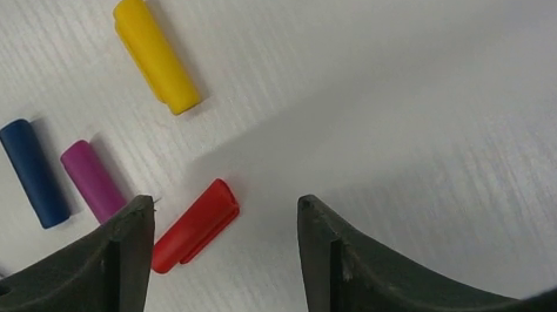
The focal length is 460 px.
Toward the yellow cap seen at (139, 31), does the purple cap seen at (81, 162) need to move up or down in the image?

up

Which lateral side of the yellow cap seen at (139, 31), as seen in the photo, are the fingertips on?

right

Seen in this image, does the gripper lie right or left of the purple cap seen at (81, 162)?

right

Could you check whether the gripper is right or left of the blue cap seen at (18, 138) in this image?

right

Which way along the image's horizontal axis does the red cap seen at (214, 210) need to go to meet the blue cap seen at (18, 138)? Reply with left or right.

left

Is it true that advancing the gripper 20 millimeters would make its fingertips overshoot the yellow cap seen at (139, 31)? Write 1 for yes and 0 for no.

0

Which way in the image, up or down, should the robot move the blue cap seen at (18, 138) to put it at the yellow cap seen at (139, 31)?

up

